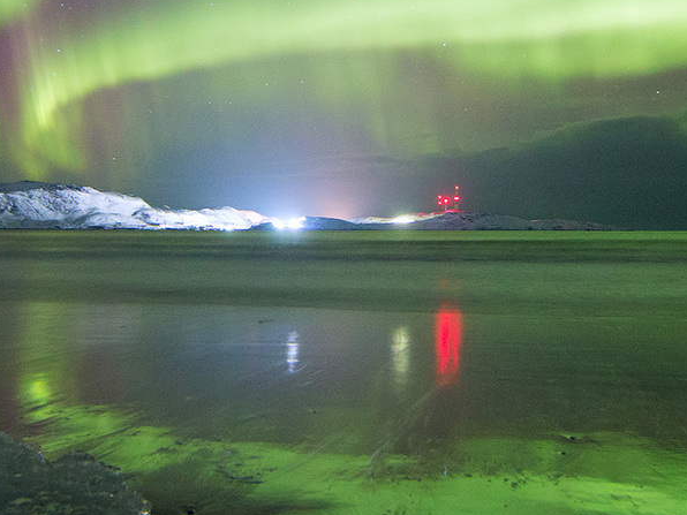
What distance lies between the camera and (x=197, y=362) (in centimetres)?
1100

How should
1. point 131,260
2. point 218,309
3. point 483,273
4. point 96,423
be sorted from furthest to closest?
point 131,260 > point 483,273 > point 218,309 > point 96,423

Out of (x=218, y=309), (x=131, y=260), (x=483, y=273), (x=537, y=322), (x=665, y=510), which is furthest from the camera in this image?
(x=131, y=260)

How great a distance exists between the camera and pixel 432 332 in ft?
44.8

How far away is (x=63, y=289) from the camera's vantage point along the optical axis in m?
25.1

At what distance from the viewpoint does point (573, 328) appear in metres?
14.0

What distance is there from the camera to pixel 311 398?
854 centimetres

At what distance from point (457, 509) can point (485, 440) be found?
168cm

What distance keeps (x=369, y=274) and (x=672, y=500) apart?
91.3ft

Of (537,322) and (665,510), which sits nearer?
(665,510)

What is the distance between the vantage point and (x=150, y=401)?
28.2ft

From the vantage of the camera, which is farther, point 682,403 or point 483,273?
point 483,273

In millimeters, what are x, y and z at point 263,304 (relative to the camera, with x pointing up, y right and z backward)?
(-1176, -1841, -19570)

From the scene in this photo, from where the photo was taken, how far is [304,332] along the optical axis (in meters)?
14.0

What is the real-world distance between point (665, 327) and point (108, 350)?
1006cm

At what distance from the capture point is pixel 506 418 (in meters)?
7.35

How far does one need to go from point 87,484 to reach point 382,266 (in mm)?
34795

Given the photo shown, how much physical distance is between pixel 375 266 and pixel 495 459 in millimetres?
33953

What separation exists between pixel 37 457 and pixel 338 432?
8.35ft

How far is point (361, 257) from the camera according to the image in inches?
2062

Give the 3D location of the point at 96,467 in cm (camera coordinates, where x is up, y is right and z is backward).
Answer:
(-142, -162, -552)

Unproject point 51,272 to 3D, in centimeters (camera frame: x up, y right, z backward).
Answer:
(-55, -1238, -3493)

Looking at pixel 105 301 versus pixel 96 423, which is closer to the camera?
pixel 96 423
